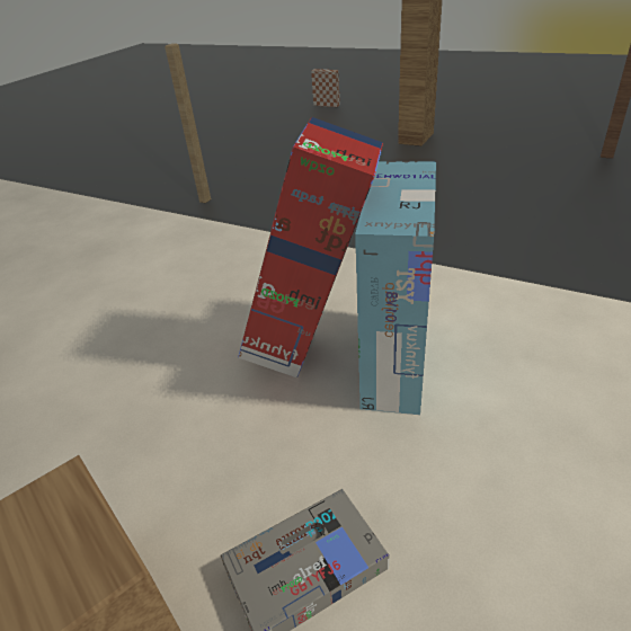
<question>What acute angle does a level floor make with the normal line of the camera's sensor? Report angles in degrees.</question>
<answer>37</answer>
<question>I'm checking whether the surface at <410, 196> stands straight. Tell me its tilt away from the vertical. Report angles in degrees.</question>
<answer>90</answer>
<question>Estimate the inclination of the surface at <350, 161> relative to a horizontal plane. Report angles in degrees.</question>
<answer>19</answer>
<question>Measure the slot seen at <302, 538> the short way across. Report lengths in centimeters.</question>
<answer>0.7</answer>
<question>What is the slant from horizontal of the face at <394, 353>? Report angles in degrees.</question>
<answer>90</answer>
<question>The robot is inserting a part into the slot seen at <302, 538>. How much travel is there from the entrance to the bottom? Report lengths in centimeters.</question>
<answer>0.4</answer>
